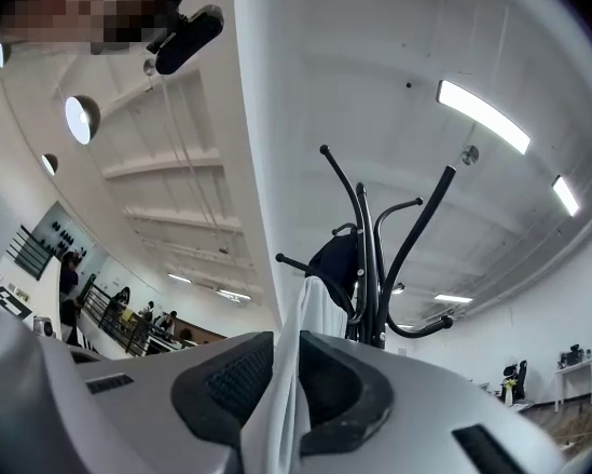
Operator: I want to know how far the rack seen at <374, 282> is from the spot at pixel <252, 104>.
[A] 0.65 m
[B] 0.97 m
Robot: [B] 0.97 m
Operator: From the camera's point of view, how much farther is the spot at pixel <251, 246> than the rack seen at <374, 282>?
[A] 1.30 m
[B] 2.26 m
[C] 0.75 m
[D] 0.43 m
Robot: [A] 1.30 m
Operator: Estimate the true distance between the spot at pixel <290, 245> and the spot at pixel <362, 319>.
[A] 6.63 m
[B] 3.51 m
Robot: [B] 3.51 m
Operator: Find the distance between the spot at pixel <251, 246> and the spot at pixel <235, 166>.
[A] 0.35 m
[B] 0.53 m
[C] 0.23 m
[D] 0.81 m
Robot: [D] 0.81 m
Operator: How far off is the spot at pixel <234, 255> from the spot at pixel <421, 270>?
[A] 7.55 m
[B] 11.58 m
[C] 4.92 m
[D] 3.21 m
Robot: [C] 4.92 m
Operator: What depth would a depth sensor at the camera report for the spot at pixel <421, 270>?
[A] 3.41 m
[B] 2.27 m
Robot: [A] 3.41 m
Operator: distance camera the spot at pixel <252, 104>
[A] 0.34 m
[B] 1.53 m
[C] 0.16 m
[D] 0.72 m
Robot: [D] 0.72 m
